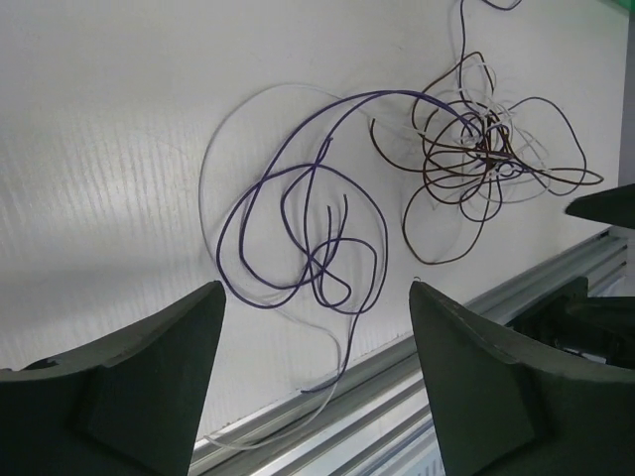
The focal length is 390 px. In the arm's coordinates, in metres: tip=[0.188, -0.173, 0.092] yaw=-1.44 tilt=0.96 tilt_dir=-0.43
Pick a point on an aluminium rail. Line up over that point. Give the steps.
Aluminium rail: at (372, 397)
Where the gripper would land: (211, 261)
Gap right in the picture ≈ 0.135 m
Gap up in the picture ≈ -0.125 m
Picture right, in the arm's axes = (cos(yaw), sin(yaw)) = (cos(-1.44), sin(-1.44)) = (0.130, -0.991)
Picture up, in the arm's axes = (-sin(yaw), cos(yaw)) = (0.991, 0.130)
Move = gap right * picture right + gap up * picture up = 0.135 * (0.130, -0.991) + (-0.125) * (0.991, 0.130) = (-0.106, -0.150) m
Goal = tip + move = (0.188, -0.173) + (-0.106, -0.150) = (0.082, -0.323) m
Length of the move = sqrt((-0.106)^2 + (-0.150)^2) = 0.184 m
Lined up already (within 0.02 m)? 0.184 >= 0.02, so no
